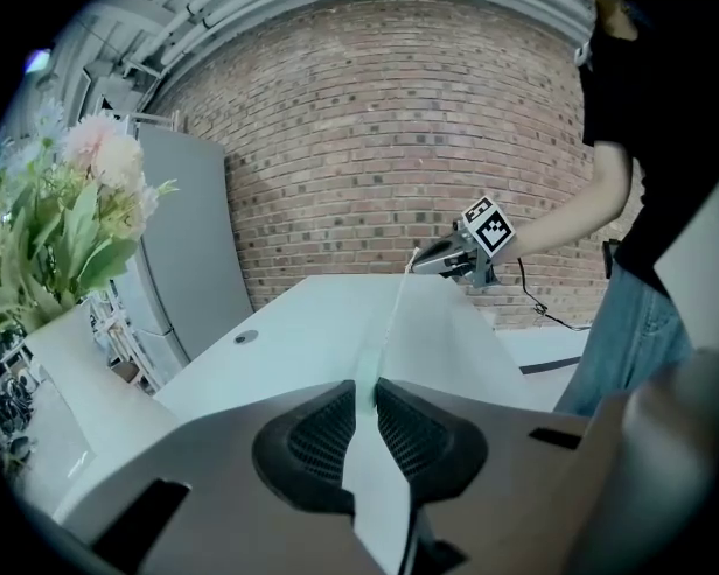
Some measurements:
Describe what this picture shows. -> A gripper reaches over a white table beside a vase of flowers, while a person in a dark top and jeans holds another gripper with black and white markers at the far end, in front of a brick wall.
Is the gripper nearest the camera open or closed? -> Nearly closed, with a narrow gap
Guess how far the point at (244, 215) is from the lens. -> 87.5cm
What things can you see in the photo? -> Flowers, white vase, white table, grey cabinet or fridge, brick wall, person, grippers, cable
